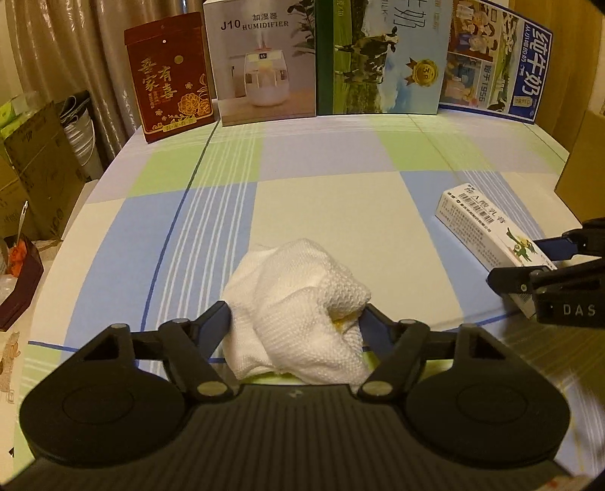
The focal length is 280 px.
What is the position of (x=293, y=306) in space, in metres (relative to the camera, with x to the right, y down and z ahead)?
(-0.001, 0.028, 0.117)

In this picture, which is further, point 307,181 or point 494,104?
point 494,104

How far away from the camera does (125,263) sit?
20.7 centimetres

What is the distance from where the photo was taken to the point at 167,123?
34.2cm

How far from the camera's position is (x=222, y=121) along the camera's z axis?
0.356 meters

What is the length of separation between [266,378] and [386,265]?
0.373 ft

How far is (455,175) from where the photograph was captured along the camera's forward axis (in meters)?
0.271

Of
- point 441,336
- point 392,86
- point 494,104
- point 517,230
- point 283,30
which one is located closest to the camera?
point 441,336

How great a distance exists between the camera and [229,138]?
13.33 inches

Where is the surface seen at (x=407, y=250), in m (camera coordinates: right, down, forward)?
(0.086, 0.008, 0.204)

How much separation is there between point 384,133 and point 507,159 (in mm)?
184

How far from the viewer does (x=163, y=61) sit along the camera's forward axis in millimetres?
282

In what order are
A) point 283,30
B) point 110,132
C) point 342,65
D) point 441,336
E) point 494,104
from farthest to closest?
point 110,132 → point 494,104 → point 342,65 → point 283,30 → point 441,336

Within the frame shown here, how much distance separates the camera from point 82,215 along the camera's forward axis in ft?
0.831

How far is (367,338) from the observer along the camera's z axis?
12.8 centimetres

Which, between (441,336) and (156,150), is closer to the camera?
(441,336)

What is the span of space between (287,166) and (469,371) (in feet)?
0.849

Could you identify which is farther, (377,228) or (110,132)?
(110,132)

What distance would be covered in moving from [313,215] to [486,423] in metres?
0.205

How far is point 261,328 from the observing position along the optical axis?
12.2 centimetres

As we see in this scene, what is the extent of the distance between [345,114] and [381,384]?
0.385m

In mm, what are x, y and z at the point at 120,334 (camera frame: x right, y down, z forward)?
(-58, 31, 77)

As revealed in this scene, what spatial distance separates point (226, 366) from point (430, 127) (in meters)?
0.389
